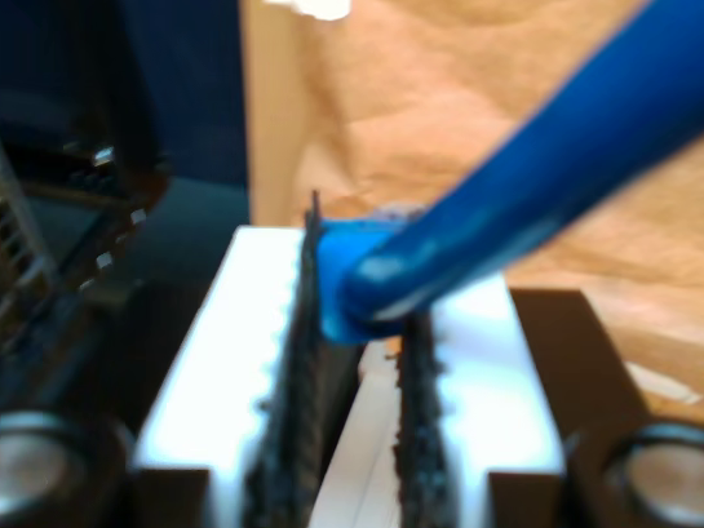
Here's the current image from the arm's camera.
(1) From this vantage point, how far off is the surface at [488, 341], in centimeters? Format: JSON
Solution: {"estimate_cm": 8.3}
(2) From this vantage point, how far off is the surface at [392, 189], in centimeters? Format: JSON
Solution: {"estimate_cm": 45.7}
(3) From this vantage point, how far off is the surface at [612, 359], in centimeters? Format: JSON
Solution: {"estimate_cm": 8.2}
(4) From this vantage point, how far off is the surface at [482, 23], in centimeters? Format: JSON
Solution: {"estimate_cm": 39.0}
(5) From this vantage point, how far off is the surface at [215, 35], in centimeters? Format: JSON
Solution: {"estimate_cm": 50.2}
